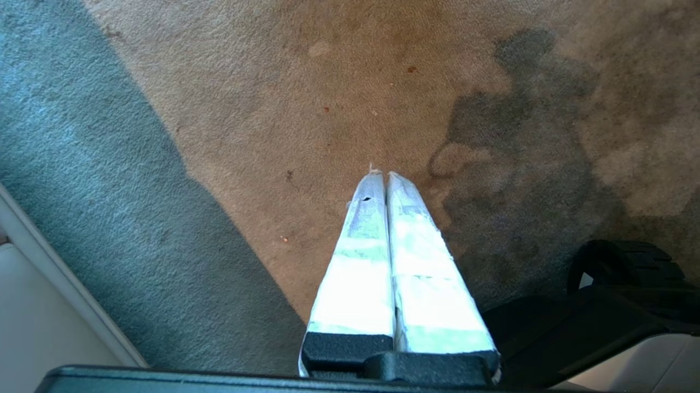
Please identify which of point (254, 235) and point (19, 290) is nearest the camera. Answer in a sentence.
Point (19, 290) sits closer.
